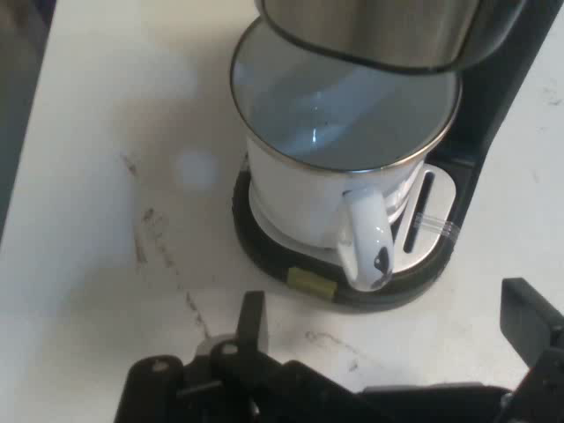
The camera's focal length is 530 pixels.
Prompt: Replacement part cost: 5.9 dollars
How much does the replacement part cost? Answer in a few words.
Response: 5.9 dollars

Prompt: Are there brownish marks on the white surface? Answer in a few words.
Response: Yes, there are.

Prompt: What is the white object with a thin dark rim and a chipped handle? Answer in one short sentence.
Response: It is a mug.

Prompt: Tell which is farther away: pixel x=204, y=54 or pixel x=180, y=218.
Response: Pixel x=204, y=54

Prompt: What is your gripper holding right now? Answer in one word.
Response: Nothing

